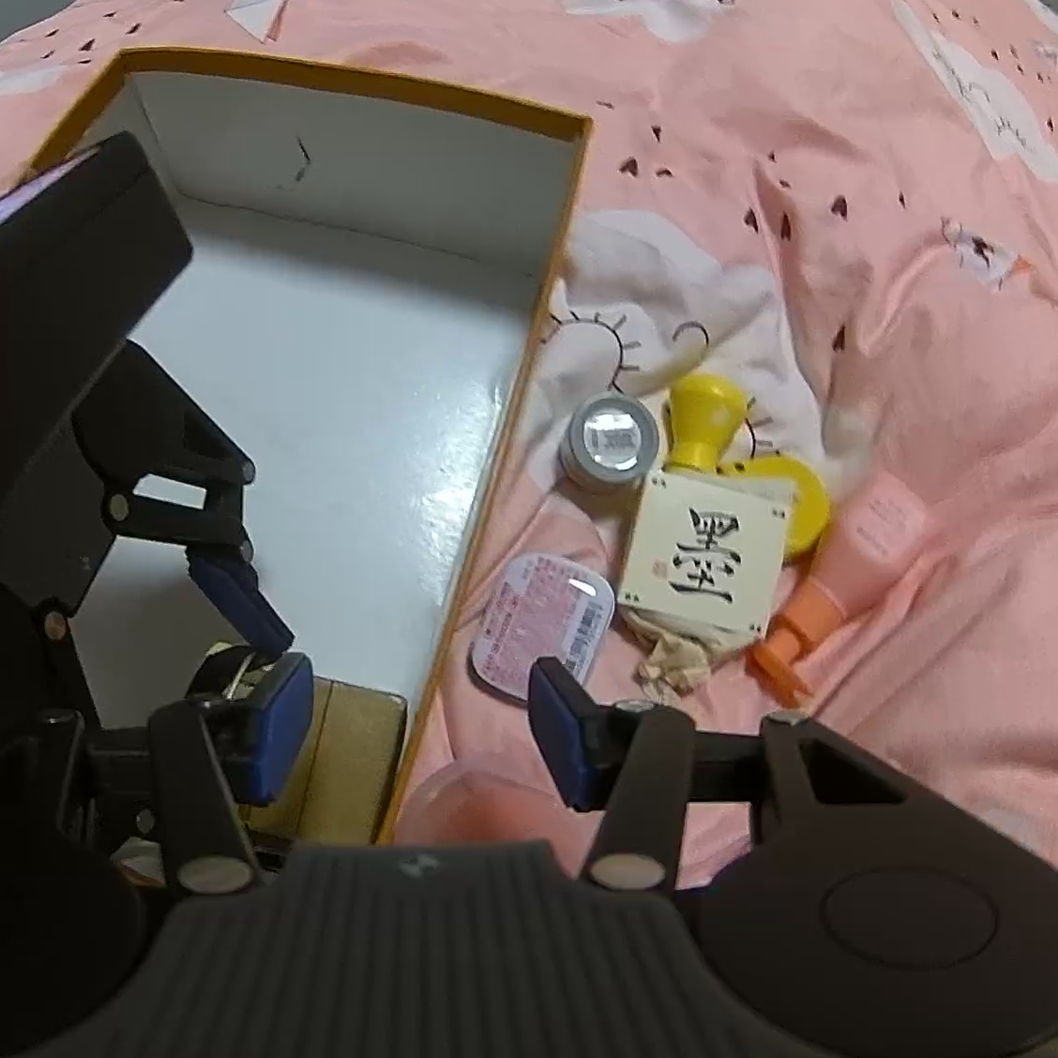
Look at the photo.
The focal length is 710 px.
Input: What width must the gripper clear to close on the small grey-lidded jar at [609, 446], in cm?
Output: It measures about 4.1 centimeters.
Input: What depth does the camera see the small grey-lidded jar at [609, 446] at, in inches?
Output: 11.7 inches from the camera.
